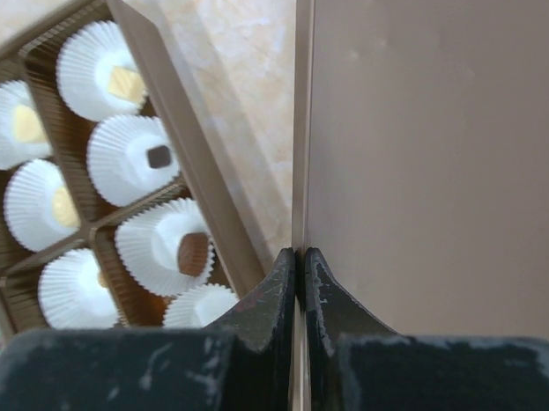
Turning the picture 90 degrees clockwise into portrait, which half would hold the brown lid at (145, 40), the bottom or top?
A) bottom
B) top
B)
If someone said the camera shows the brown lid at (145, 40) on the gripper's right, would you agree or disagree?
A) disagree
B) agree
A)
